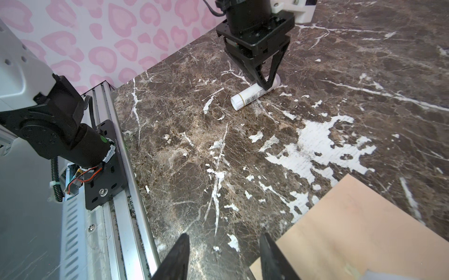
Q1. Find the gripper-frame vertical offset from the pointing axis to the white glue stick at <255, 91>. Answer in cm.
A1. It's 3.3 centimeters up in the gripper's frame.

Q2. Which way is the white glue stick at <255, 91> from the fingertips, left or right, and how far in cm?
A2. Approximately 6.1 centimeters right.

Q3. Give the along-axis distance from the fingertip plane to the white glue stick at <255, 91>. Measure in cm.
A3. 23.1 centimeters more.

